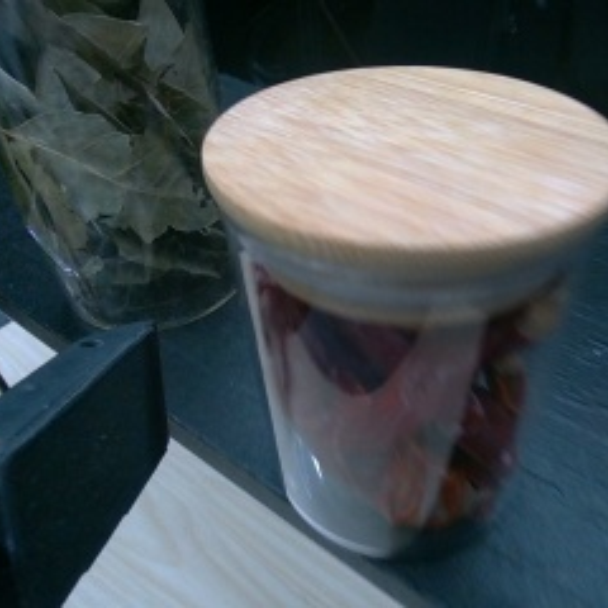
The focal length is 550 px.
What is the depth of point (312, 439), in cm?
10.9
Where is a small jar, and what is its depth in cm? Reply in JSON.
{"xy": [419, 183], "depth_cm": 7.8}
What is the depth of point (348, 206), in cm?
7.3
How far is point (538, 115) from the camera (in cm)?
9.5
